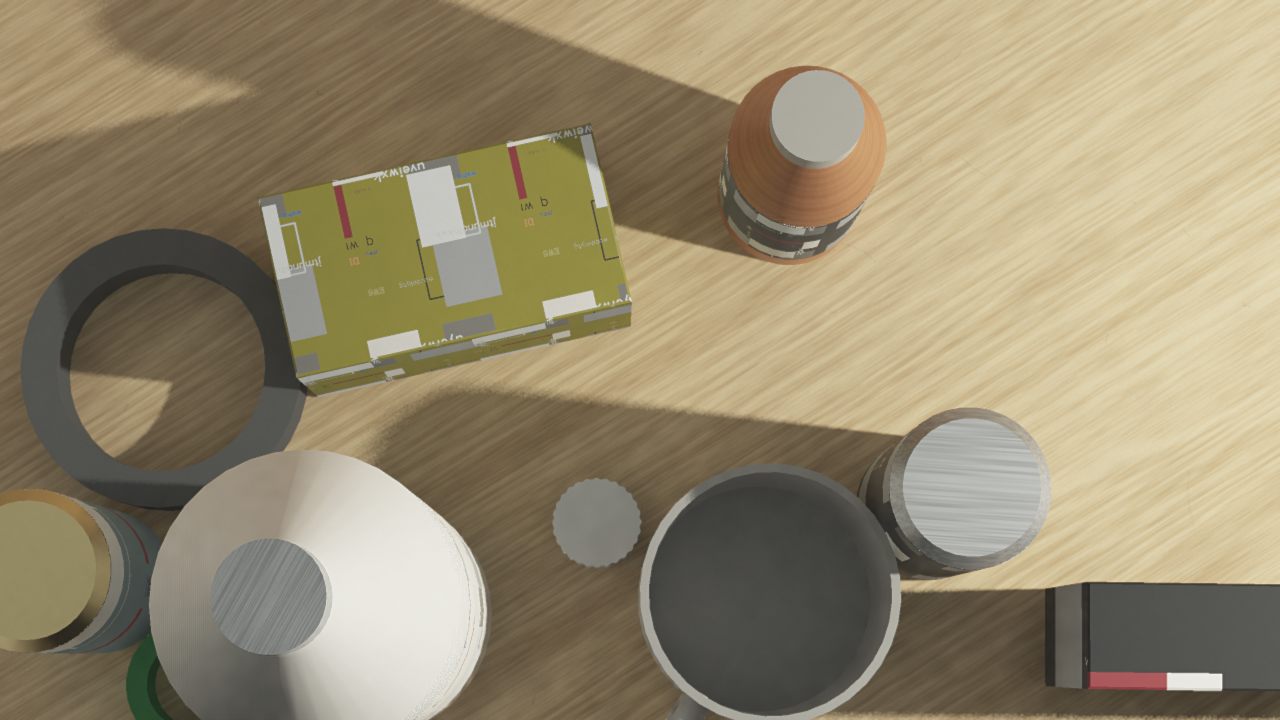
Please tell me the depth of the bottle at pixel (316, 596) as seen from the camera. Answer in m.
0.71 m

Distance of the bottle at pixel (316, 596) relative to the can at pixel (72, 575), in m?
0.20 m

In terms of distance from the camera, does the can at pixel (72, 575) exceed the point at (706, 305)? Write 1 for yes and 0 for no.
0

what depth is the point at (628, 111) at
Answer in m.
1.04 m

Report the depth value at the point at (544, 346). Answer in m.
1.03 m

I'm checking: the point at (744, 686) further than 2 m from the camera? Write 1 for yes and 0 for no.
0

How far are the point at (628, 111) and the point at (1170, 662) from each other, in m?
0.29 m

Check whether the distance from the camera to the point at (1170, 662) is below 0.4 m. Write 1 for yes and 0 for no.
0

